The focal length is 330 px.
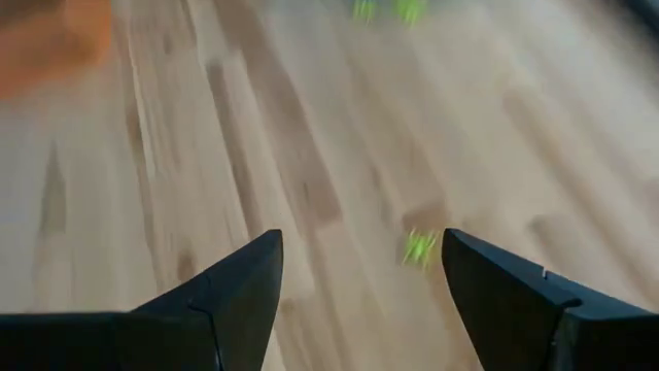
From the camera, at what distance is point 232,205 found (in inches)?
12.50

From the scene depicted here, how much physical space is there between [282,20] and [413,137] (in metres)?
0.214

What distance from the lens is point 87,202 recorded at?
13.54 inches

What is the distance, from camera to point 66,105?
39.5 cm

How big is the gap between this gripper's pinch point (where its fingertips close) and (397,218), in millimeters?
185

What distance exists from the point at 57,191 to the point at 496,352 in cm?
43.8

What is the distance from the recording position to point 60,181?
358 millimetres

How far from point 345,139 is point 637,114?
10.03 inches

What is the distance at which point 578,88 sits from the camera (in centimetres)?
30.3

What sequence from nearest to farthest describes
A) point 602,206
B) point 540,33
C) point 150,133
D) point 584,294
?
1. point 584,294
2. point 602,206
3. point 540,33
4. point 150,133

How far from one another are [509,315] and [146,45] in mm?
476

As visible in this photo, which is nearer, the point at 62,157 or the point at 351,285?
the point at 351,285

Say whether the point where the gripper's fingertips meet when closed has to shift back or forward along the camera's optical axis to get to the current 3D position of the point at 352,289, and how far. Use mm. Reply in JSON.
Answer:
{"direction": "forward", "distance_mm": 166}

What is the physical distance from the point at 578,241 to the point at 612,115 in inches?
4.73

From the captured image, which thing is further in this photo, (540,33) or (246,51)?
(246,51)

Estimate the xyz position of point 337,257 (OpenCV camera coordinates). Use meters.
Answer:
(0.001, 0.061, 0.286)

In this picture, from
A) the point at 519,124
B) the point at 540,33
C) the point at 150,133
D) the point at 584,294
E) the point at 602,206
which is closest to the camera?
the point at 584,294

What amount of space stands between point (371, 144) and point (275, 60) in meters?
0.151

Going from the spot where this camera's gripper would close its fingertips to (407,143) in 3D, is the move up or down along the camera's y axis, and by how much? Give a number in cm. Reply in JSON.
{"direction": "up", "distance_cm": 5.7}

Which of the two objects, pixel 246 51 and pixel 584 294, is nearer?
pixel 584 294

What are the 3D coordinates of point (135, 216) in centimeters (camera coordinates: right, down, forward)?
(-19.9, 3.1, 33.0)

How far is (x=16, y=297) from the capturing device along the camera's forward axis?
0.319 metres

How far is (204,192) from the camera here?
0.327 metres

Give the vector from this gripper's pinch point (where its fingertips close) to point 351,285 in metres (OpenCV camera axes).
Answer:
(0.002, 0.064, 0.167)

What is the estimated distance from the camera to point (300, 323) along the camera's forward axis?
0.272m

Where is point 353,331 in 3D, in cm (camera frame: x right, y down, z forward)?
(1.4, 11.5, 26.4)

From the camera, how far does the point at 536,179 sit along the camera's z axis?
281 millimetres
